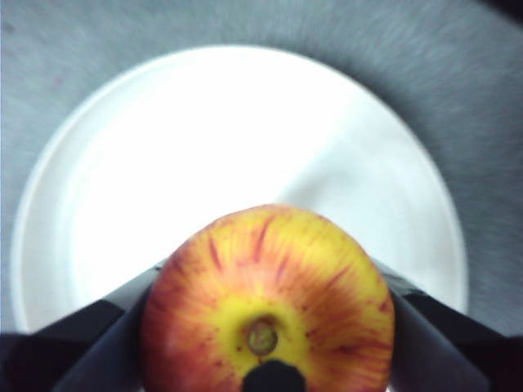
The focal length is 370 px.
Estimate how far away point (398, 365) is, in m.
0.10
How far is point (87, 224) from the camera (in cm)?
19.3
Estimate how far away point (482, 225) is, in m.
0.17
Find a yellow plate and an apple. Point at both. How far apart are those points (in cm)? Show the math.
Yellow plate: pixel (164, 163), depth ≈ 18.9 cm
Apple: pixel (267, 298), depth ≈ 8.2 cm
Difference in the image plane ≈ 6.6 cm
Depth difference = 18.9 − 8.2 = 10.7 cm
Straight-line distance = √(difference in the image plane² + depth difference²) = √(6.6² + 10.7²) = 12.6 cm
